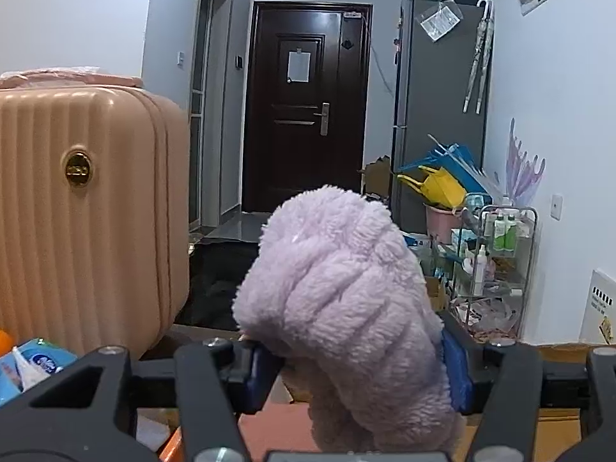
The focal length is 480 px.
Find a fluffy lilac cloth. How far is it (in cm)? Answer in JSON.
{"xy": [332, 295], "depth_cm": 10.7}
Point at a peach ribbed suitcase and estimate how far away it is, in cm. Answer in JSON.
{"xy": [45, 206], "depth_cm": 30.6}
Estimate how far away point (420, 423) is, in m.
0.112
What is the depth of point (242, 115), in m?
4.547
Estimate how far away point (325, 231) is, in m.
0.122
